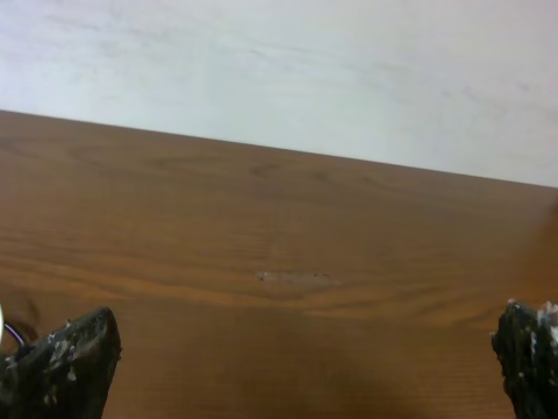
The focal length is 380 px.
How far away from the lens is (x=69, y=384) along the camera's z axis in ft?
0.26

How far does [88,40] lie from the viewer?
1.730 feet

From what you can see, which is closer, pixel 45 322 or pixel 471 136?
pixel 45 322

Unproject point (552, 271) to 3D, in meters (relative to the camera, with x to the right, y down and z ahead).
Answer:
(0.323, 0.073, 0.423)

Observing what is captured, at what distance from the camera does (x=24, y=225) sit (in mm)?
374

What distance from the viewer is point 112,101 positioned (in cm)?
57.2

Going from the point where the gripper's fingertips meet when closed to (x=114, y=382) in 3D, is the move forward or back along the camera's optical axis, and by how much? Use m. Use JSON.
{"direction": "forward", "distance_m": 0.158}

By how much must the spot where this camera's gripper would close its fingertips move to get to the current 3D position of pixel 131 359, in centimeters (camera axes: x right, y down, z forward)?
(-10.8, 7.0, 17.4)

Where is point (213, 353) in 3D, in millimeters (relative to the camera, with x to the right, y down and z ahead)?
(-48, 106, 281)

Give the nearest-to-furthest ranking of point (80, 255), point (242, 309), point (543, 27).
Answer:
point (242, 309)
point (80, 255)
point (543, 27)

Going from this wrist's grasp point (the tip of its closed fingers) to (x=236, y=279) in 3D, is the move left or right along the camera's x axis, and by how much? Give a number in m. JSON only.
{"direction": "left", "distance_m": 0.043}

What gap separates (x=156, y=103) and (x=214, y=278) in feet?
1.12

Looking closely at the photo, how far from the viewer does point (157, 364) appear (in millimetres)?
268

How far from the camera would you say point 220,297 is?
32.7 centimetres

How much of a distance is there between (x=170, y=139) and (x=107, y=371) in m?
0.52

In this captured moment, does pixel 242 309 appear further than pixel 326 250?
No

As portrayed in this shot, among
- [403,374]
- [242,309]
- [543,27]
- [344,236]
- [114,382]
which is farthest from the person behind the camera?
[543,27]

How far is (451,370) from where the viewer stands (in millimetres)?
291

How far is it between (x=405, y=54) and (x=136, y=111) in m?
0.41

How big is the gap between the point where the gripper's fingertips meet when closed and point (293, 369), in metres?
0.20

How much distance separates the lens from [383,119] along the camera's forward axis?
22.94 inches

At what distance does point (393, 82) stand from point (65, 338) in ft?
1.85

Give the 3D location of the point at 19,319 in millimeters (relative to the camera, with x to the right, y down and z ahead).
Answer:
(-189, 80, 285)

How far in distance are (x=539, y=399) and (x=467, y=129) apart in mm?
593

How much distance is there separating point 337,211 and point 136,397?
0.995 ft

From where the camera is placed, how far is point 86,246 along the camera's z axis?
1.179ft
